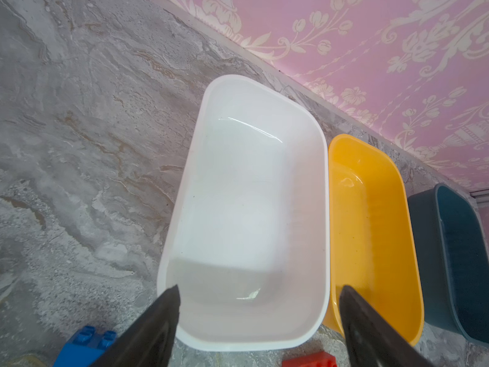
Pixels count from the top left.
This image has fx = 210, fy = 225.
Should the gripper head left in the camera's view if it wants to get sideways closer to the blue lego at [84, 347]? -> yes
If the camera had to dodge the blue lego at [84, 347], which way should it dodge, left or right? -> right
